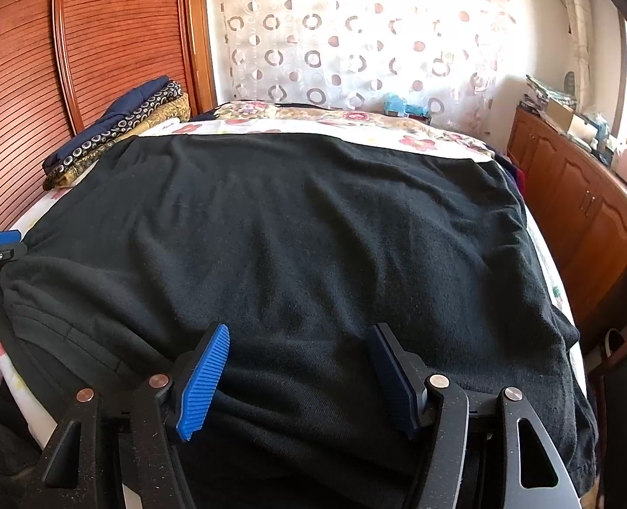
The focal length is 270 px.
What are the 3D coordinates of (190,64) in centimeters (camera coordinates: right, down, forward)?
(-59.7, -96.2, 102.5)

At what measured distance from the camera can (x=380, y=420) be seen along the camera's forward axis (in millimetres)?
82

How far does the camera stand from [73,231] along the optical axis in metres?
0.19

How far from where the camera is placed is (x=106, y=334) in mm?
117

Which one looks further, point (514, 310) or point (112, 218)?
point (112, 218)

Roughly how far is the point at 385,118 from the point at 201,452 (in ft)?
4.77

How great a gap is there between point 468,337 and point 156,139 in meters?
0.43

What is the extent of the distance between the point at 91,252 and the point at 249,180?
0.505 ft

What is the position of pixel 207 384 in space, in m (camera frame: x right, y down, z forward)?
(-0.036, 0.045, 0.082)

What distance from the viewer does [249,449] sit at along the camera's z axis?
8.1cm

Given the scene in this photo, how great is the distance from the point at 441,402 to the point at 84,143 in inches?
19.41

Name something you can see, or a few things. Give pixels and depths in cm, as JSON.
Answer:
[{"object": "black garment", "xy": [300, 232], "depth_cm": 16.3}]

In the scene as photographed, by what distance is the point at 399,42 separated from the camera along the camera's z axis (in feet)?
4.56

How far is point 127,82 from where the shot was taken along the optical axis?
0.73m

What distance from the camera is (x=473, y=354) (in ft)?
0.32

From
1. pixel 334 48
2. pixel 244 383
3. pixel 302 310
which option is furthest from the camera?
pixel 334 48

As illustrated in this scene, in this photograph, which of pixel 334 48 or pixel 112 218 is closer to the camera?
pixel 112 218

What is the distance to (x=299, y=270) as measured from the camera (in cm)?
14.0
